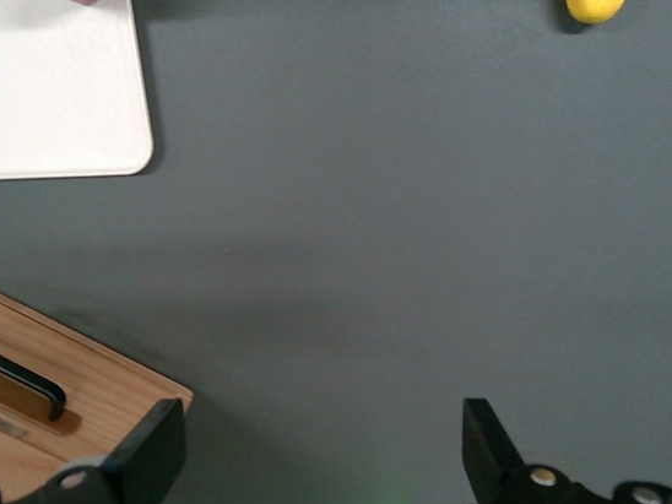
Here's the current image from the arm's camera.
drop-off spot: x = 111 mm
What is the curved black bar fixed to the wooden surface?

A handle

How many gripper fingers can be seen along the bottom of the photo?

Two

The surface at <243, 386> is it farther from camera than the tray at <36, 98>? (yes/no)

Yes.

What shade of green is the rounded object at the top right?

It's yellow, not green.

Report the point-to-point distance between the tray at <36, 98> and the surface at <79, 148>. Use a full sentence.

In the real scene, the tray at <36, 98> and the surface at <79, 148> are separated by 6.7 cm, point to point.

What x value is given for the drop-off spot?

The drop-off spot's x value is 111 mm.

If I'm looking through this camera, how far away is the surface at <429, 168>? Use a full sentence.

The distance from the camera to the surface at <429, 168> is 49.2 cm.

